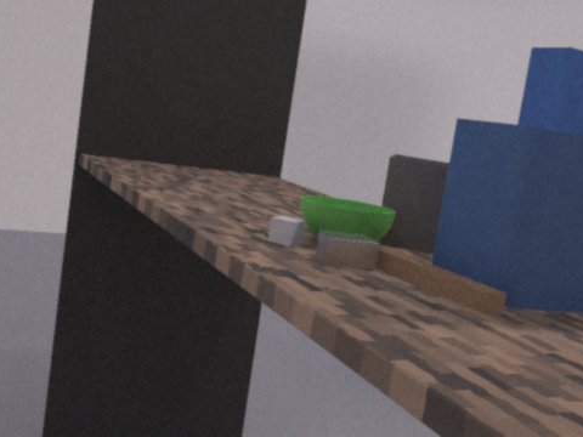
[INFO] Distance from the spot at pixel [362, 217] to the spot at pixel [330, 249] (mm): 117 mm
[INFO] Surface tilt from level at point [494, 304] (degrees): 90 deg
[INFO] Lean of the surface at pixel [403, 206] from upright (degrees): 0 deg
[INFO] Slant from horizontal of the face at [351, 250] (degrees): 90 deg
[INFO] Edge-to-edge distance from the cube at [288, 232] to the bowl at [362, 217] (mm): 10 mm
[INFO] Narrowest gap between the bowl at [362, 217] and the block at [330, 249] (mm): 29 mm
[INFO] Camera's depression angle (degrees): 8 deg
